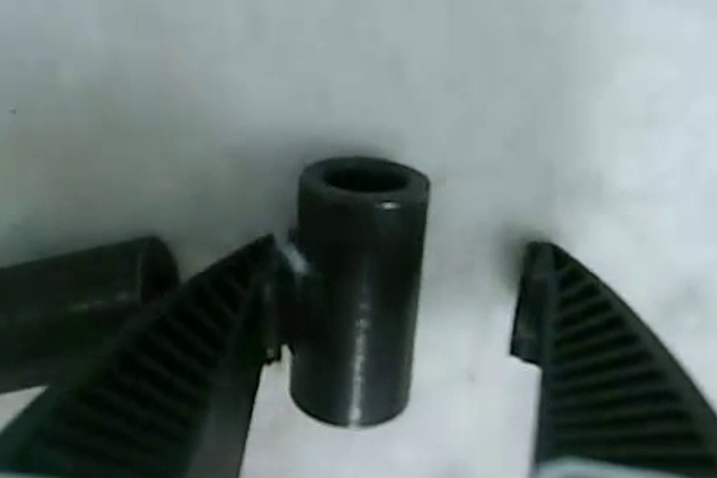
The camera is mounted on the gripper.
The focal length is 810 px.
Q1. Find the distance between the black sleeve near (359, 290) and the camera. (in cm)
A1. 11.9 cm

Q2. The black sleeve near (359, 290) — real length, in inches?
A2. 1.7 in

